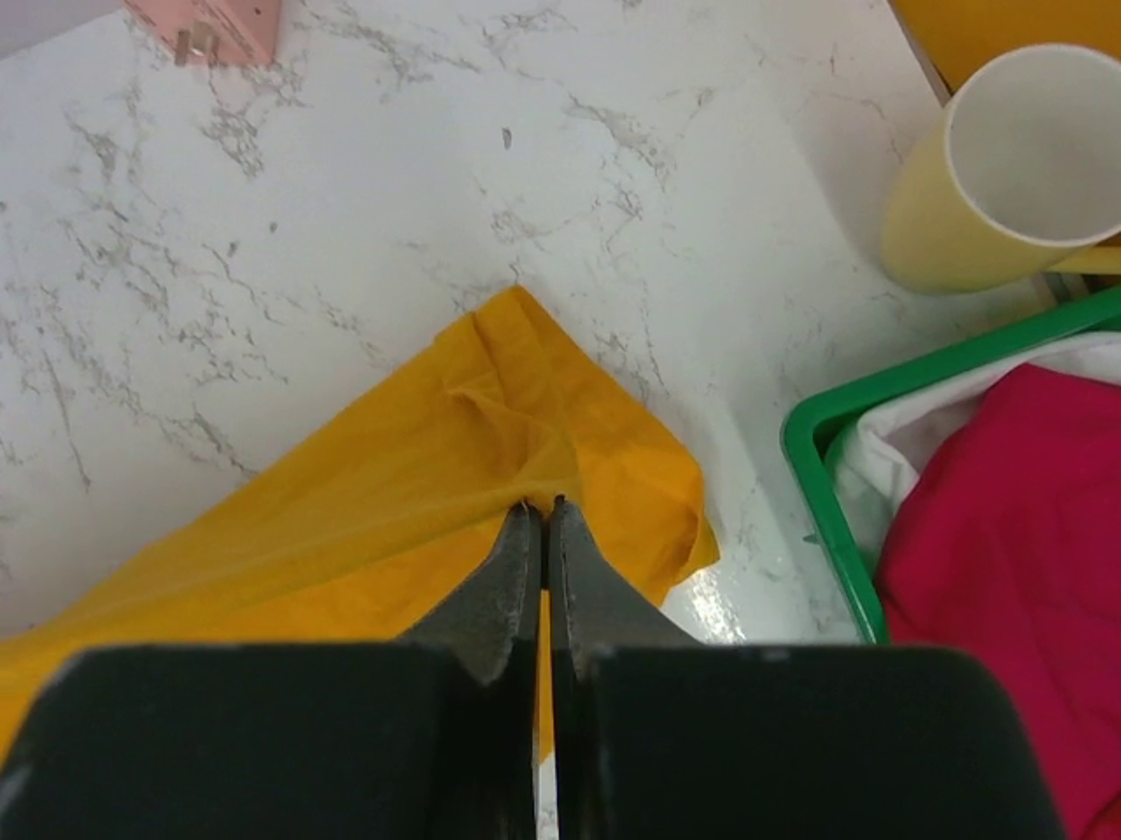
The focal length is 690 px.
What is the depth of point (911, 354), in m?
0.351
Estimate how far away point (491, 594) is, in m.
0.094
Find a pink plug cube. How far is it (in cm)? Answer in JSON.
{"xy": [200, 30], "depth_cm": 36.9}
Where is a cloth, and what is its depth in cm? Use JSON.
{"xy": [1002, 552], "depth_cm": 28.2}
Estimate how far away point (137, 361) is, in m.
0.384
